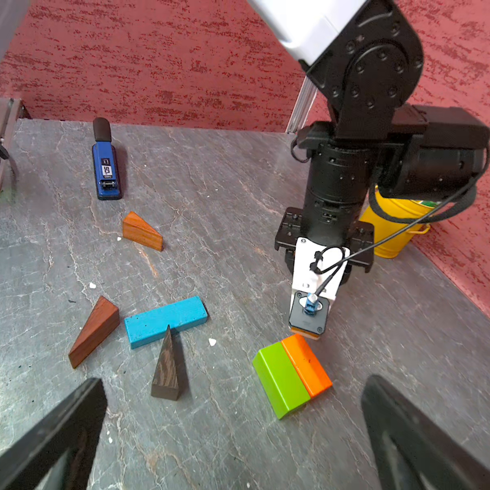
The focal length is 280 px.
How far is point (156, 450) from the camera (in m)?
0.243
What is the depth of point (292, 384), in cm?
28.1
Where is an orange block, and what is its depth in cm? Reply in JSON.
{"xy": [317, 381], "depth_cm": 28.8}
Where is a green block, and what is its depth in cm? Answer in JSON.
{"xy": [287, 393], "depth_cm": 27.4}
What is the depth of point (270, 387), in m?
0.286
